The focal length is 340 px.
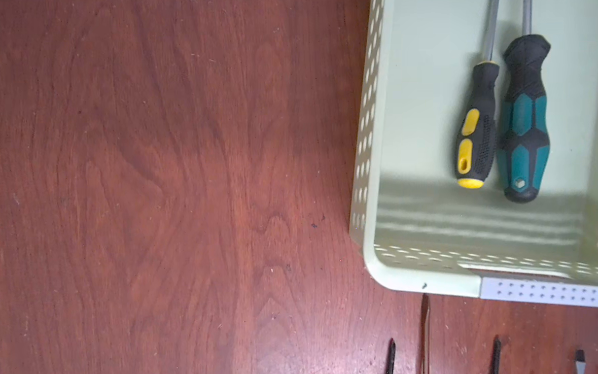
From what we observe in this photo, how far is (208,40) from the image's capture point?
25.3 centimetres

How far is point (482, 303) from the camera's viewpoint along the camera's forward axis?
0.255m

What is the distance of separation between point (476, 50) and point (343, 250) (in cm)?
17.6

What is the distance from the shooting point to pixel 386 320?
251mm

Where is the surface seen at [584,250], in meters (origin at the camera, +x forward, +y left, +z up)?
(0.249, -0.228, -0.048)

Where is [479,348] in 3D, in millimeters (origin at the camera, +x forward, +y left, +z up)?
(253, -145, -121)

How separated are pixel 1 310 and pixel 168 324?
0.106 m

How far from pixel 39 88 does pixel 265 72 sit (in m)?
0.147

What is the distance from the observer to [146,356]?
0.242 m

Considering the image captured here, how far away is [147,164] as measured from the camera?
9.75 inches

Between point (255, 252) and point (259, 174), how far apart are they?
5.2 centimetres

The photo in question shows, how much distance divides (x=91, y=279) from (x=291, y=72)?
19.3cm

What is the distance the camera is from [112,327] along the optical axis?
0.795 feet

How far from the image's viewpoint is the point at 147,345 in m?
0.243

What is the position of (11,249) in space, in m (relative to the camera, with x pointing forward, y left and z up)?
(0.241, 0.189, -0.040)

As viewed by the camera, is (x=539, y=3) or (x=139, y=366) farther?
(x=539, y=3)

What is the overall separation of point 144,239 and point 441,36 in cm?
25.6

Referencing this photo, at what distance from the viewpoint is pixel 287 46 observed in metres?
0.255

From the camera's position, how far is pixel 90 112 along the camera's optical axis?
0.247 meters
